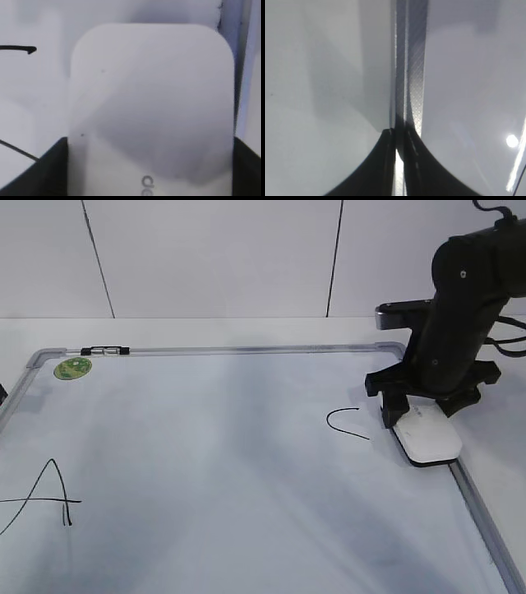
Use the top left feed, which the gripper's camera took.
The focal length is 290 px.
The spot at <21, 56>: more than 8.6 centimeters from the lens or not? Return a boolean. True
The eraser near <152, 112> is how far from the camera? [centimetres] 10.3 centimeters.
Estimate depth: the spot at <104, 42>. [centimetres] 10.4 centimeters.
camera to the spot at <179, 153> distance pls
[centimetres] 10.3 centimeters.
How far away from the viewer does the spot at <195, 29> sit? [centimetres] 10.2 centimeters.
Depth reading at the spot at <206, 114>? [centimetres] 10.2 centimeters.
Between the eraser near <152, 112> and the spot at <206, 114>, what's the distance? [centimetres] 1.9 centimeters.
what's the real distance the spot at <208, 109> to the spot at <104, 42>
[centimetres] 4.5 centimeters.
